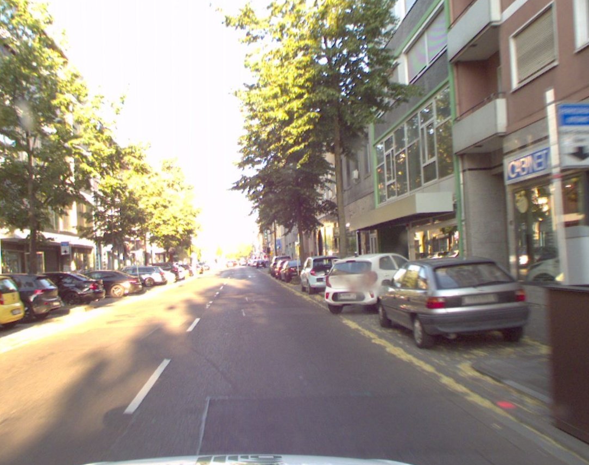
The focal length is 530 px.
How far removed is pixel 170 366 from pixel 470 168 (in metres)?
12.2

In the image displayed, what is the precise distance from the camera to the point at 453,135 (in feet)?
55.1

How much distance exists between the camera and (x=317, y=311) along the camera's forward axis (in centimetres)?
1510

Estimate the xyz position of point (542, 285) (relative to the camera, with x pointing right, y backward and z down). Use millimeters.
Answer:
(2107, -4884, 472)

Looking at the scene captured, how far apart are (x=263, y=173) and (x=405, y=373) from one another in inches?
908

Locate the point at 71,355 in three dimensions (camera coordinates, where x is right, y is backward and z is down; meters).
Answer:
(-3.98, -8.79, 2.15)

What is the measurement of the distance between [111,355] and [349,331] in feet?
15.9

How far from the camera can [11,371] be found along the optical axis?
7717mm

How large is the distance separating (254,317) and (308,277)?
8091mm

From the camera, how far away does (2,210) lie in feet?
58.7

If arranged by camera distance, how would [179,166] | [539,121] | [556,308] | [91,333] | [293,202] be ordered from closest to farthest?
1. [556,308]
2. [91,333]
3. [539,121]
4. [293,202]
5. [179,166]

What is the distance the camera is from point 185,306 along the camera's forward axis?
1827 cm

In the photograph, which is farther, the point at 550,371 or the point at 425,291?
the point at 425,291

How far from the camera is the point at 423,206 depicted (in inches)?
670

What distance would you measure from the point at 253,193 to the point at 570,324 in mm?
28942

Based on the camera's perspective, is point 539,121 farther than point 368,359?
Yes

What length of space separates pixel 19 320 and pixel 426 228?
560 inches

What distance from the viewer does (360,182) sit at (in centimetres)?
3034

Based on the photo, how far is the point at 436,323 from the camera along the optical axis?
326 inches

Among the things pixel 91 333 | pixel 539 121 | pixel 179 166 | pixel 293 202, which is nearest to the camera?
pixel 91 333

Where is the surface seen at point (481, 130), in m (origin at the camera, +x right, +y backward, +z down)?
(4.87, -15.04, -2.68)

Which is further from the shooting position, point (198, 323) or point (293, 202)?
point (293, 202)

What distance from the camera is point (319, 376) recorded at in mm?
6764
